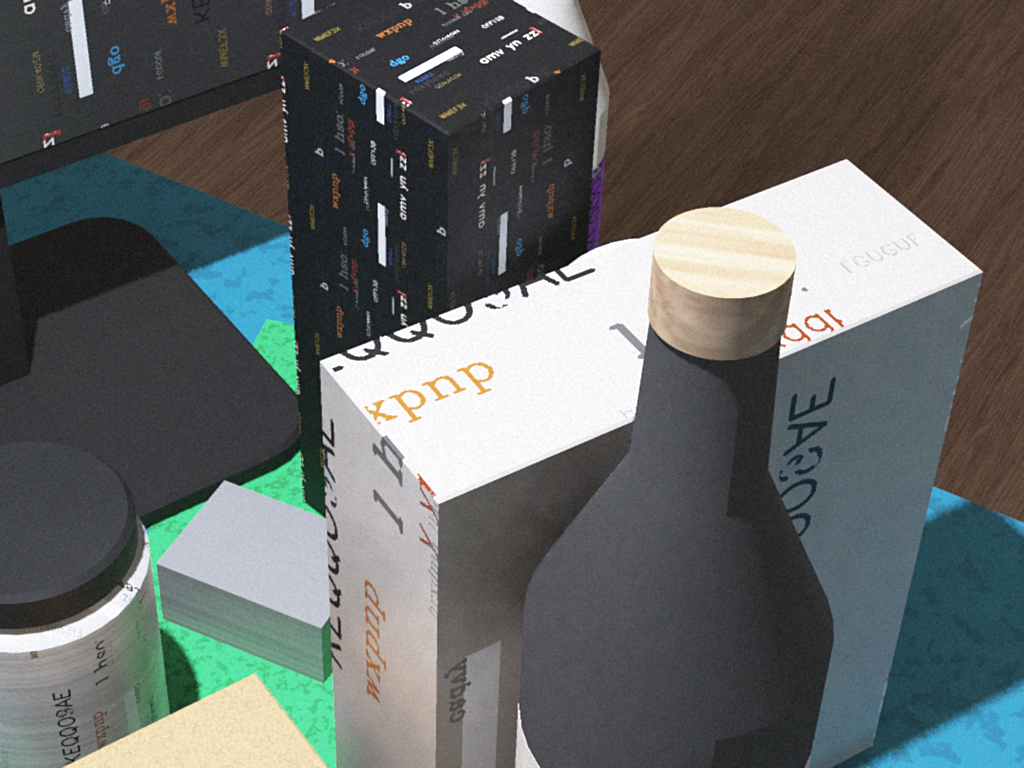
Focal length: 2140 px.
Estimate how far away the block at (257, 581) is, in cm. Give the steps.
Real size ~ 5.3 cm
Opposite edges: (232, 646), (288, 505)
Apparent size = sqrt((288 - 232)**2 + (646 - 505)**2) = 152 px
Depth = focal length * real size / apparent size = 2140 * 5.3 / 152 = 74.6 cm
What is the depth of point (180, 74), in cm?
78.4
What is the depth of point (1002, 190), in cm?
240.8
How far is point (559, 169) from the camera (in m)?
0.680
